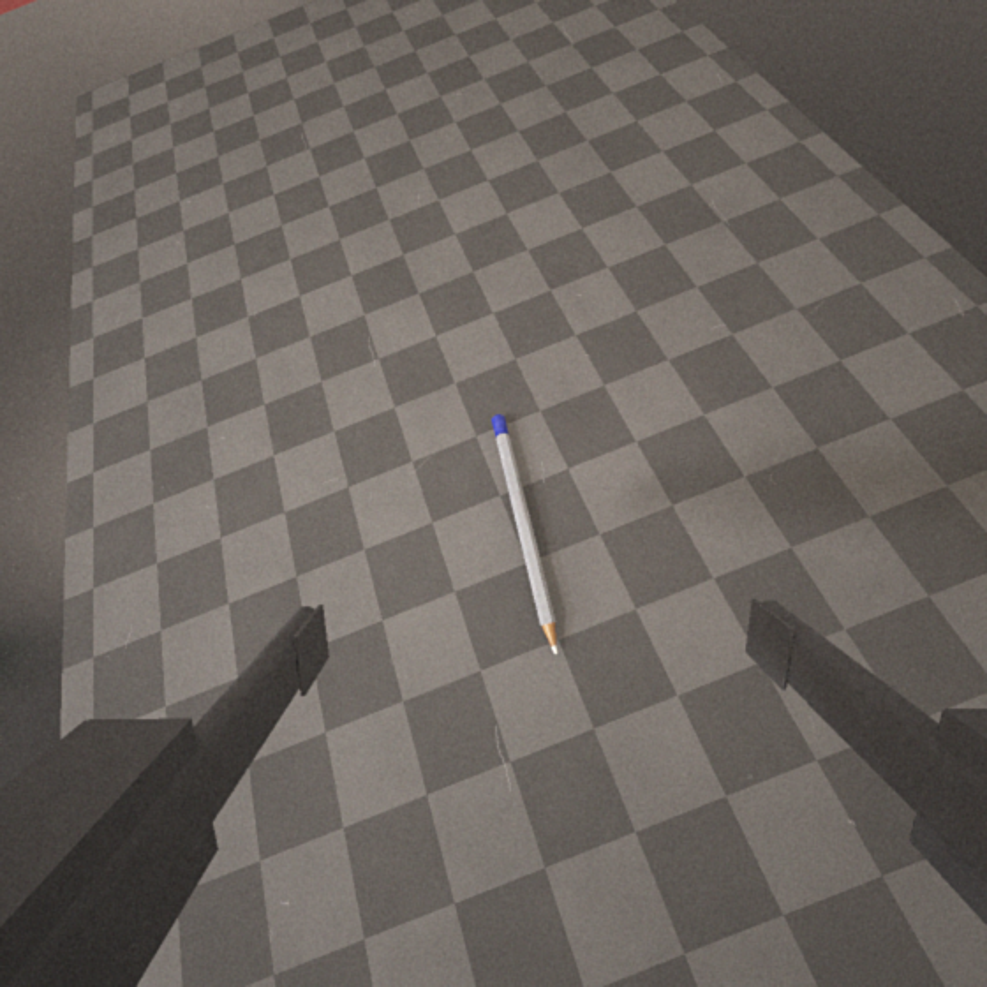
**how far from the pencil at [526, 531] are the gripper tips right now
Answer in centimeters. Round it. Return JSON.**
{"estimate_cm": 10}

**quick one: wrist camera frame, up or down for the fingers to point at the surface at [429, 792]
Return JSON.**
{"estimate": "down"}

**Please report the up or down distance, in the wrist camera image, between the gripper's pointing line and the surface at [665, 963]. Answer in centimeters. Round it. Return JSON. Count up as positive.**
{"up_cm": -14}

**how much do we shift the wrist sideways to center the fingers on the surface at [665, 963]
Answer in centimeters. Round it. Return JSON. Count right as positive.**
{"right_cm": 5}

